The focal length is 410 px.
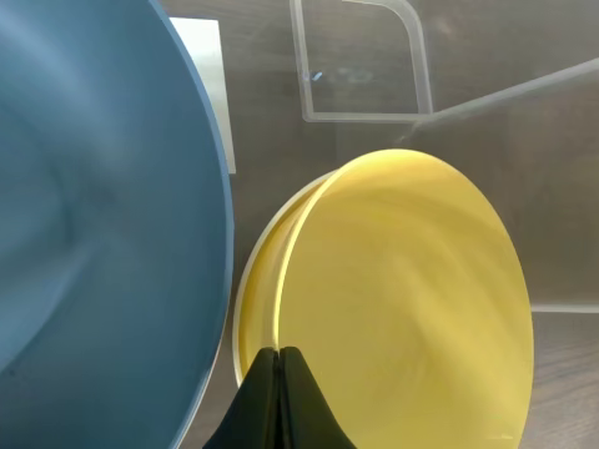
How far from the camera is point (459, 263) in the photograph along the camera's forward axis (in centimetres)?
15.8

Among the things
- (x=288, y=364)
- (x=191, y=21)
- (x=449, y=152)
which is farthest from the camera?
(x=449, y=152)

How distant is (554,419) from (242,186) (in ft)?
0.752

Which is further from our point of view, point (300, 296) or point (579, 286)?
point (579, 286)

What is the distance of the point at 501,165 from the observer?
24.7 centimetres

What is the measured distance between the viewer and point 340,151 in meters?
0.205

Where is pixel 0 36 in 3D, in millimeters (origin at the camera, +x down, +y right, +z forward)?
(-58, -92, 119)

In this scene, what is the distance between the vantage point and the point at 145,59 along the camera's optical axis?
0.379 ft

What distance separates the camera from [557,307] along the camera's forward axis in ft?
0.833

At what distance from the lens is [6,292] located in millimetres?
127

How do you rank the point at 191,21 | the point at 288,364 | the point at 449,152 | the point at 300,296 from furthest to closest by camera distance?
the point at 449,152 > the point at 191,21 > the point at 300,296 > the point at 288,364

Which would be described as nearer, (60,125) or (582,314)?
(60,125)

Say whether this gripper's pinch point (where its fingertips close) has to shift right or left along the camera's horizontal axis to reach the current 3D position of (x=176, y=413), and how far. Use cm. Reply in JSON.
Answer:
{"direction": "left", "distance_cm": 2.9}

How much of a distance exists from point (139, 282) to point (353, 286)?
79mm

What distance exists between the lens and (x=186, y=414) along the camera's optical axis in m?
0.111

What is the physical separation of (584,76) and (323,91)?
0.204 metres

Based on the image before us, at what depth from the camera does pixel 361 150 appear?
8.29 inches

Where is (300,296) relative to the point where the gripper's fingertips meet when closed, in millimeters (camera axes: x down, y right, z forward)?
(-7, 5, 59)

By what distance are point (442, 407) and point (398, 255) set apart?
0.189 ft

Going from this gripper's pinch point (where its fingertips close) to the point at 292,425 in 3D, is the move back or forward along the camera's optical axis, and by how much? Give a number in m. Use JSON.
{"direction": "back", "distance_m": 0.035}

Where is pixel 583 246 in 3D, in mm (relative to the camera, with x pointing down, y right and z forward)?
(14, 184, 268)

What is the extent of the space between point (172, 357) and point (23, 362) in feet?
0.166

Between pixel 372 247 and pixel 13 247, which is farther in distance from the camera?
pixel 372 247

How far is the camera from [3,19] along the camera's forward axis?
11.7 centimetres

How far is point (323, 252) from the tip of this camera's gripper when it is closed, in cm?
6.7

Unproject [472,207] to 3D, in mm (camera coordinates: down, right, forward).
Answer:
(-6, 63, 150)

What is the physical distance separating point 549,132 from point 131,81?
258 millimetres
